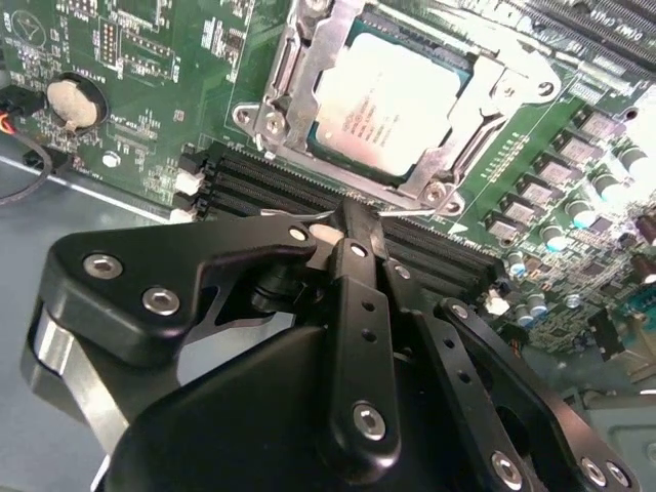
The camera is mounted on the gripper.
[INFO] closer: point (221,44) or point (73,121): point (221,44)
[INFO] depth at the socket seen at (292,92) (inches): 5.8
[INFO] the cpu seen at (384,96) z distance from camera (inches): 5.5
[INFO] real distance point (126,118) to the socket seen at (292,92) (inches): 3.0
